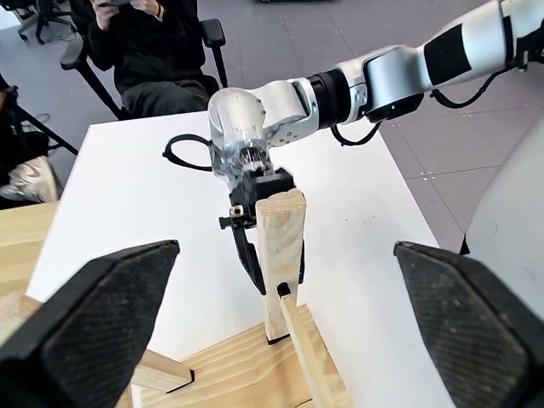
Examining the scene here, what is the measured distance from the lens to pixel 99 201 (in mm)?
497

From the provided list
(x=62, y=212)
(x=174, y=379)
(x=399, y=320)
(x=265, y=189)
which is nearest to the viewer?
(x=265, y=189)

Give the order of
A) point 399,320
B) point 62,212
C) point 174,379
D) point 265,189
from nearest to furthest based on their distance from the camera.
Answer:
point 265,189
point 174,379
point 399,320
point 62,212

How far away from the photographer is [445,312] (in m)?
0.069

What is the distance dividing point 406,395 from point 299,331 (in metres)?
0.212

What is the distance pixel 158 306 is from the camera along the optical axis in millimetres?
84

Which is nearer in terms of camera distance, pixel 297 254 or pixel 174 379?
pixel 297 254

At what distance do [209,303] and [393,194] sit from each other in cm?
37.7

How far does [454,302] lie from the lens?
0.213ft

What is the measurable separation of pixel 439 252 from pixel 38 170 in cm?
123.5

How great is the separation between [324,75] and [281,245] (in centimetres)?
21.7

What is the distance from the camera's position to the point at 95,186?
51.6 centimetres

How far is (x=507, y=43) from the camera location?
0.244m

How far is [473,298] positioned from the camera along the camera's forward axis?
0.059 metres

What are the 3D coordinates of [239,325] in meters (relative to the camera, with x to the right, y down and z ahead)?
(-0.059, 0.141, 0.362)

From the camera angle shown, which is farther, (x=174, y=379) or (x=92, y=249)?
(x=92, y=249)

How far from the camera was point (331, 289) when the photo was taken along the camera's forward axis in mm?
391

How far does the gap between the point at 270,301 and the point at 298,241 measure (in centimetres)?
8.0

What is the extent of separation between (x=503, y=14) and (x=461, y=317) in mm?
329

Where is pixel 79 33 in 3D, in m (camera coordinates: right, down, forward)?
(-0.733, -0.695, 0.927)

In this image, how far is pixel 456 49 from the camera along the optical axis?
0.264m

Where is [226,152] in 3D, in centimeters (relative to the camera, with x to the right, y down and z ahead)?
(-5.3, -6.9, 24.8)

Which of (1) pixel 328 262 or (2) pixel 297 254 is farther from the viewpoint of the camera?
(1) pixel 328 262
